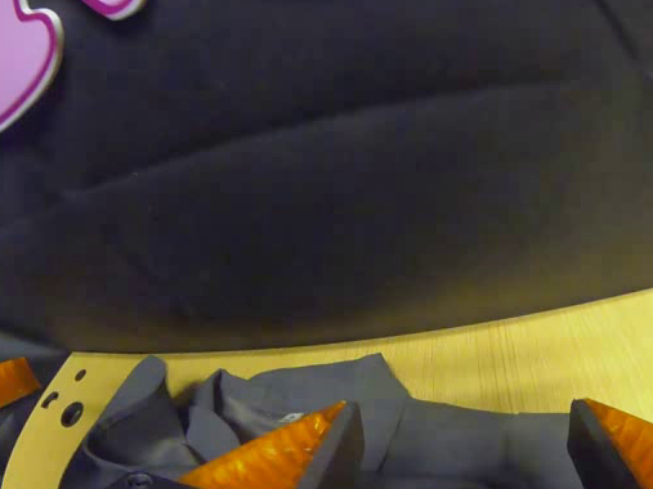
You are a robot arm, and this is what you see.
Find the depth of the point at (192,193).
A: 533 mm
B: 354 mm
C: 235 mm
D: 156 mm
C
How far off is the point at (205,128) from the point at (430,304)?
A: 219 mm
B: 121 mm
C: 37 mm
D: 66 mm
A
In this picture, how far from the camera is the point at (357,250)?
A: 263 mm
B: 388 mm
A
